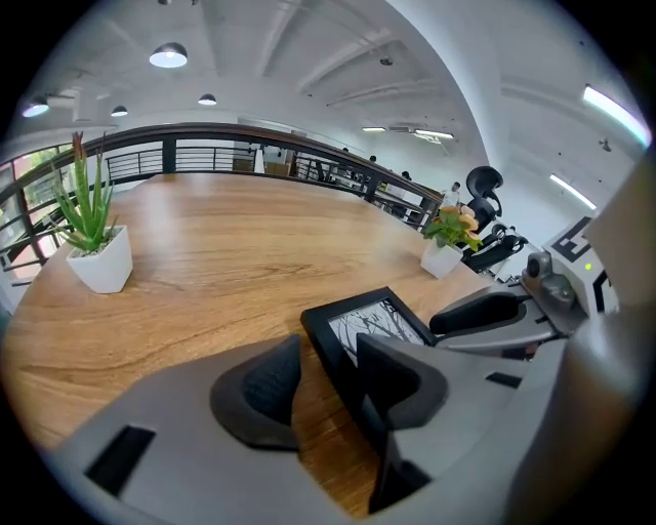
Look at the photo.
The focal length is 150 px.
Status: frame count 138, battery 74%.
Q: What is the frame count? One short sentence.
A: The frame count is 138.
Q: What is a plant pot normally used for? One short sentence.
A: It holds soil and a growing plant.
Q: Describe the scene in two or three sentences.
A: A gripper reaches over a wooden table, with a dark-framed picture between its jaws. Two potted plants stand on the table, one spiky and green, the other with peach-coloured flowers. Behind are a dark railing, a black chair and a white ceiling with several lights.
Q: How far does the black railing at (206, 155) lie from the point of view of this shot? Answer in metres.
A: 3.431 metres
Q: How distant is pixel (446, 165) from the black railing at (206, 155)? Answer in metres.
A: 7.235 metres
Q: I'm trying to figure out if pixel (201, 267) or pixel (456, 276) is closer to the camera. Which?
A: Pixel (201, 267)
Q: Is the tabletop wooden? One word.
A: Yes
